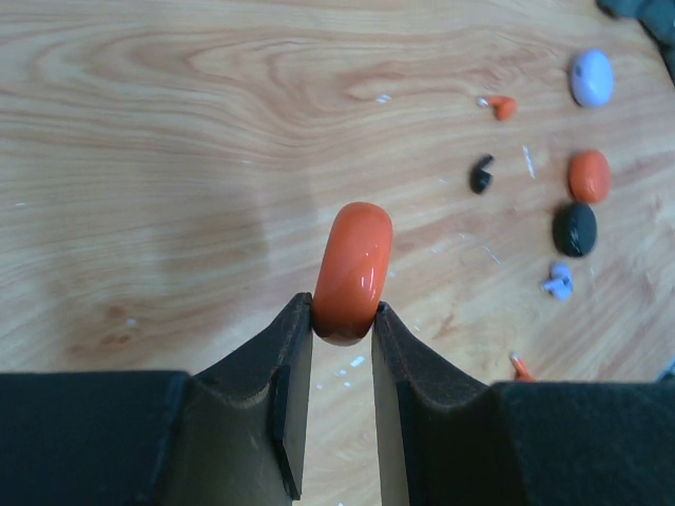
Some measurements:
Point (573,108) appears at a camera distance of 37.5 centimetres.
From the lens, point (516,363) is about 31.7 centimetres away.
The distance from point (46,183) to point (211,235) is 6.3 centimetres.
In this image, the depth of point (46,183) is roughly 14.7 centimetres.
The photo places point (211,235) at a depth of 18.3 centimetres.
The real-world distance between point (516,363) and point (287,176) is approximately 23.2 centimetres.
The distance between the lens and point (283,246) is 20.3 centimetres.
